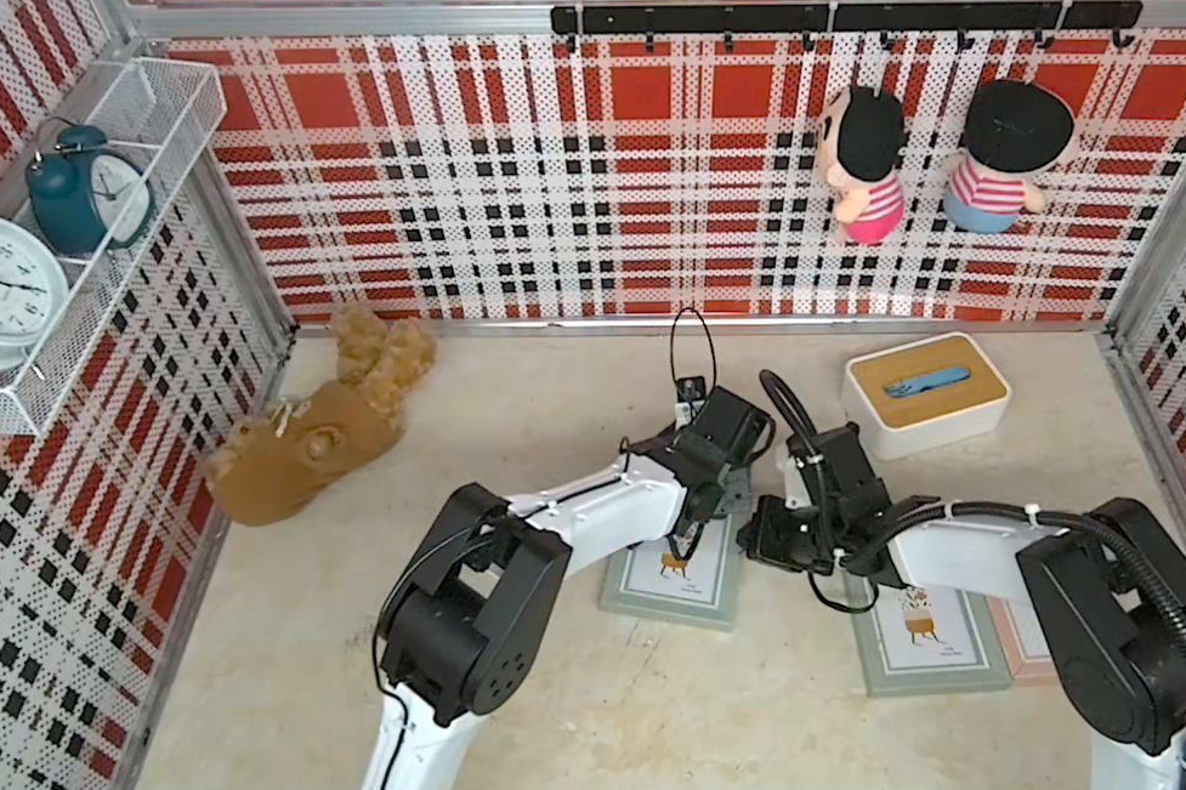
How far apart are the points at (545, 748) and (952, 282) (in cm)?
82.0
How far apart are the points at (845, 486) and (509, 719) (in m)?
0.413
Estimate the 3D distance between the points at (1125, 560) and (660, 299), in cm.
80.7
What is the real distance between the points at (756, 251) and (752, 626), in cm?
52.1
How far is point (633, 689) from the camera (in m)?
0.909
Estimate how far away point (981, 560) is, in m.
0.632
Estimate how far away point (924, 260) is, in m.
1.226
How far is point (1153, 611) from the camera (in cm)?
55.1
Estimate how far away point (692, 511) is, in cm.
75.9
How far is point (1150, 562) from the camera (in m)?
0.551
